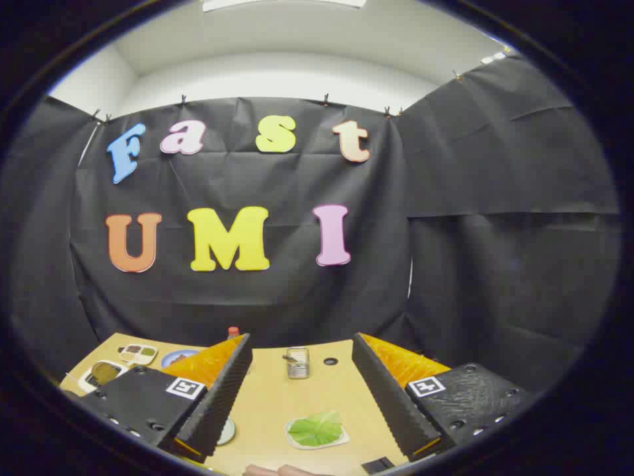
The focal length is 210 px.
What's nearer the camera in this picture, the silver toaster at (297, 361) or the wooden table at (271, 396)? Closer: the wooden table
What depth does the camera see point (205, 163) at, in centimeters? Around 81.2 cm.
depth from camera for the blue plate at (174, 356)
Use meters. About 0.543 m from the camera.
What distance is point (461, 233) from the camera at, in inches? 28.9 in from the camera.
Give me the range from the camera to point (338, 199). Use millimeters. 968 mm from the camera.
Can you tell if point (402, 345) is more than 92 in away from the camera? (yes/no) No.
